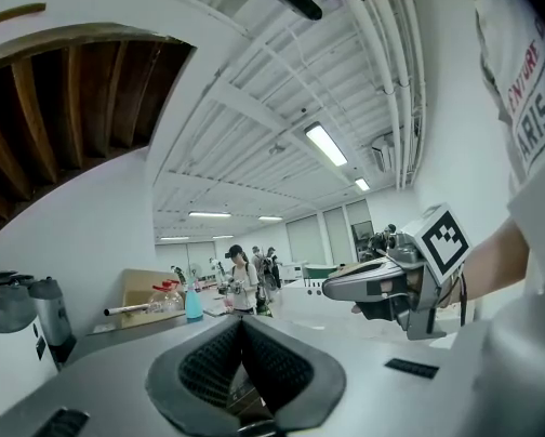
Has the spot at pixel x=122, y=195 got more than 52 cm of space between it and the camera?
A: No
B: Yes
B
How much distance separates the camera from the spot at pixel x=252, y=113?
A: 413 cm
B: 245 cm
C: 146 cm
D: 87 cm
C
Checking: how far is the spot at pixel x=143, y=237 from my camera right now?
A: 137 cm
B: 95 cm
A
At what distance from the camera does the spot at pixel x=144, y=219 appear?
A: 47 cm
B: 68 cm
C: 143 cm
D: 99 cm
C
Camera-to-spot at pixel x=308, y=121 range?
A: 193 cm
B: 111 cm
A
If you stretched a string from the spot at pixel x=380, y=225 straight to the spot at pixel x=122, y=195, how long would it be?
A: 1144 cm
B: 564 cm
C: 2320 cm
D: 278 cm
B
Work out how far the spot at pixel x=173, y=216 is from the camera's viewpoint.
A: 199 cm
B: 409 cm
B
